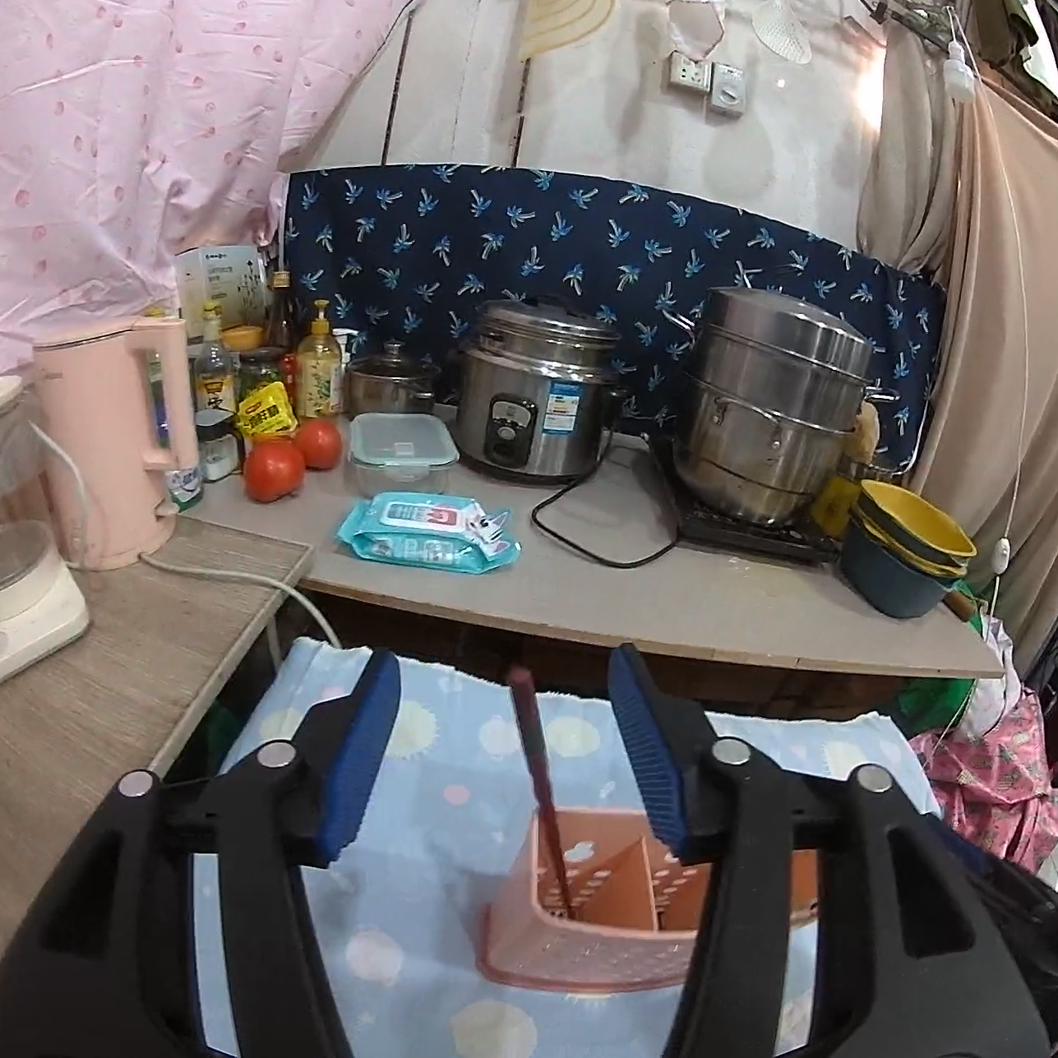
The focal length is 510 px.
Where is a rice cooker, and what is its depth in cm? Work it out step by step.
Location: (538, 401)
Edge pixels: (529, 481), (548, 307)
Apparent span = sqrt((548 - 529)^2 + (481 - 307)^2) = 175 px
Real span: about 26.2 cm
Depth = focal length * real span / apparent span = 510 * 26.2 / 175 = 76.4 cm
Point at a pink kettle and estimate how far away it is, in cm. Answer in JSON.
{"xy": [115, 434], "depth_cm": 37.2}
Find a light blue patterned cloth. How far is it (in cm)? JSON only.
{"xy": [436, 746], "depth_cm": 37.2}
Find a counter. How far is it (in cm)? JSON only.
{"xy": [666, 598], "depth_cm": 57.2}
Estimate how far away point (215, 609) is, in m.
0.405
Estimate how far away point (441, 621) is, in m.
0.542
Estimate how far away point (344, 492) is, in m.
0.680
